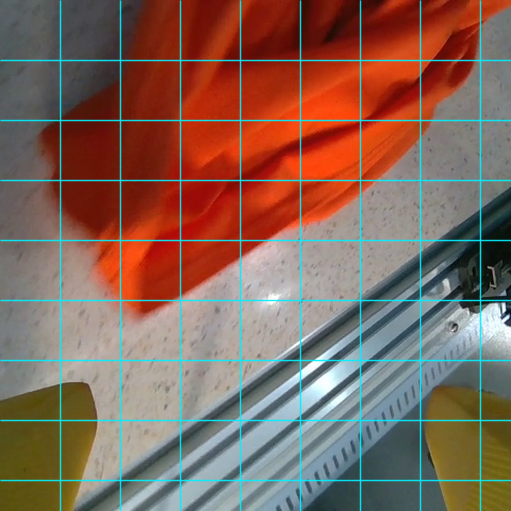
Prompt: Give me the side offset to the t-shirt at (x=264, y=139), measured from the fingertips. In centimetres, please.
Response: 0.2 centimetres to the right

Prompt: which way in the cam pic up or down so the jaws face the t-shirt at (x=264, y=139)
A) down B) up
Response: B) up

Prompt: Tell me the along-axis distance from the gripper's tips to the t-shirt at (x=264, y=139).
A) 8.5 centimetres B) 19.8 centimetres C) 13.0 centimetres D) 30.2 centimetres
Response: B) 19.8 centimetres

